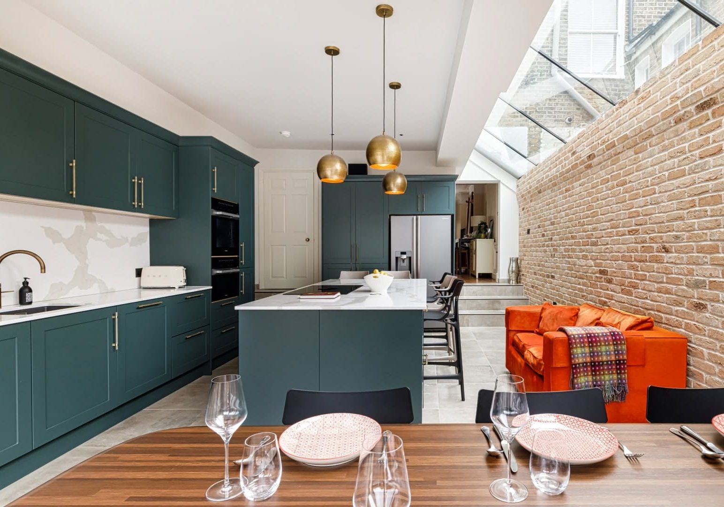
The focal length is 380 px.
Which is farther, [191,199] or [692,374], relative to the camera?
[191,199]

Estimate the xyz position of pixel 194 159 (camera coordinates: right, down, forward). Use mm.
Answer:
(-1837, -1025, 4137)

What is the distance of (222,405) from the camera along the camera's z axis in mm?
827

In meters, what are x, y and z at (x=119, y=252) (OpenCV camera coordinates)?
(-2.37, -0.01, 3.68)

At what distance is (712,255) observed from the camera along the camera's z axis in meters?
2.40

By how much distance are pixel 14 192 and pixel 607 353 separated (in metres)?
4.05

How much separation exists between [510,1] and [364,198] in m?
4.22

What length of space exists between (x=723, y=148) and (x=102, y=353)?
4346 millimetres

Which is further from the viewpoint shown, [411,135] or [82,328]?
[411,135]

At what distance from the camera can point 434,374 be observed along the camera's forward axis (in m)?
4.07

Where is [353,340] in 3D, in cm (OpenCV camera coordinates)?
(-6, 58, 254)

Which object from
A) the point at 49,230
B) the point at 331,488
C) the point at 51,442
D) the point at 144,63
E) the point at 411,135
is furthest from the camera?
the point at 411,135

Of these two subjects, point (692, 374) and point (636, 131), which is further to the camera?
point (636, 131)

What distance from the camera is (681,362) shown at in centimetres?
262

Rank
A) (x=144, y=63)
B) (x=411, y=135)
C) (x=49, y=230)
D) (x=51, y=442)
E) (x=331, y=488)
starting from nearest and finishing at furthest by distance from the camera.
(x=331, y=488)
(x=51, y=442)
(x=49, y=230)
(x=144, y=63)
(x=411, y=135)

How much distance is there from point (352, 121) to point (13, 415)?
4562mm

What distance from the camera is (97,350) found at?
2.72 meters

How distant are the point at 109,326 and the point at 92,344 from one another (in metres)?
0.19

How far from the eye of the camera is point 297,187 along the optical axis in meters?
6.74

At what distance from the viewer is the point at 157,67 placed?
3656mm

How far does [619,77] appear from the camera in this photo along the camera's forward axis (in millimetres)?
3441

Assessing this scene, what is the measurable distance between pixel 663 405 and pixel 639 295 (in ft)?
7.64

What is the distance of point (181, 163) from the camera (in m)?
4.14
